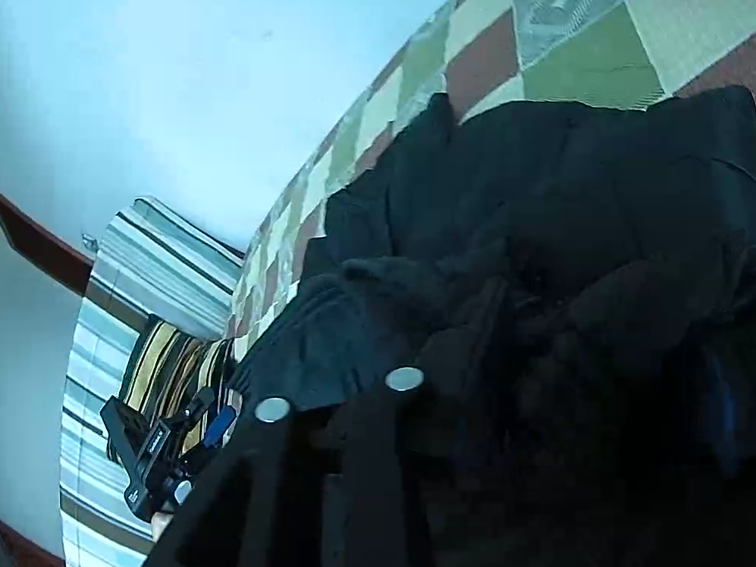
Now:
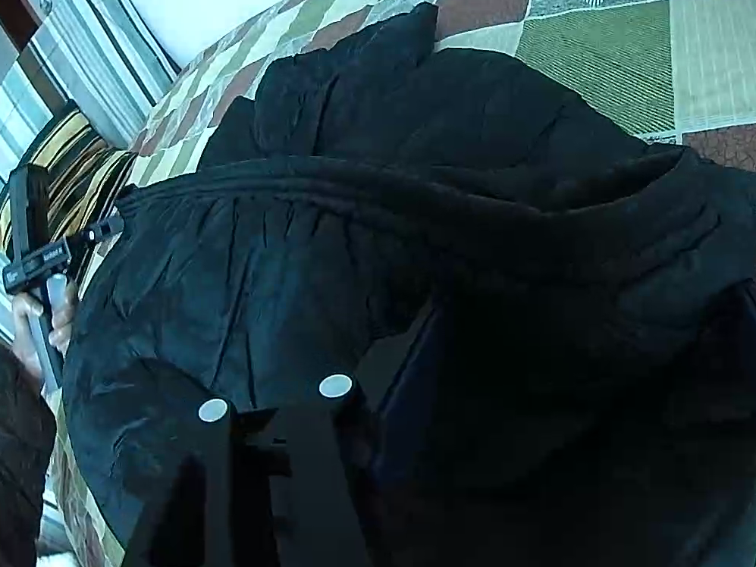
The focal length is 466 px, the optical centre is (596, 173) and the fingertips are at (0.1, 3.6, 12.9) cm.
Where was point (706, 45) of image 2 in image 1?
[665, 20]
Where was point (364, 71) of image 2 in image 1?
[407, 171]
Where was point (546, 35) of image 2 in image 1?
[541, 74]
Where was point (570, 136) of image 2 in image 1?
[582, 139]
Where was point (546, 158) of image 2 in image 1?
[567, 166]
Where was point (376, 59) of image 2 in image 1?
[414, 157]
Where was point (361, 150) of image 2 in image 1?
[427, 233]
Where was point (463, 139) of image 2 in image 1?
[502, 183]
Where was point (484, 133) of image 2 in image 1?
[515, 172]
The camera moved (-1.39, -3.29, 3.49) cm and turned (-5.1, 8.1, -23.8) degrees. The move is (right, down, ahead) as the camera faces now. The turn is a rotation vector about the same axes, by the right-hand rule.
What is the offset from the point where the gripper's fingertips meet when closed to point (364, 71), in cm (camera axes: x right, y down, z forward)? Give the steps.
Match in image 1: (407, 171)
Lens distortion: too large to triangulate
Depth: about 28.3 cm
Right of the camera: about -15.7 cm
Down from the camera: about -6.9 cm
From the fingertips = (right, down, depth) - fingertips = (-15.7, -6.9, 28.3) - (0.1, 3.6, 12.9) = (-15.8, -10.5, 15.4) cm
Between the fingers? no
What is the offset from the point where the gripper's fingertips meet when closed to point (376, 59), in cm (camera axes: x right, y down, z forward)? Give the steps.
Match in image 1: (414, 157)
Lens distortion: too large to triangulate
Depth: about 28.3 cm
Right of the camera: about -14.8 cm
Down from the camera: about -7.7 cm
From the fingertips = (right, down, depth) - fingertips = (-14.8, -7.7, 28.3) - (0.1, 3.6, 12.9) = (-14.9, -11.3, 15.4) cm
Between the fingers? no
